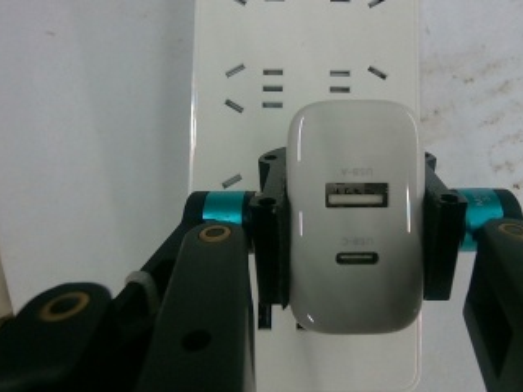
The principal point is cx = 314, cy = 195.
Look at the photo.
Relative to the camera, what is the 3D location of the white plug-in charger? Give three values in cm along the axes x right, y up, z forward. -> (1.0, 0.9, 9.0)
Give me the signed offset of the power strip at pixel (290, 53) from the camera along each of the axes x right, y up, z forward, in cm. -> (-1.0, 5.4, 13.4)
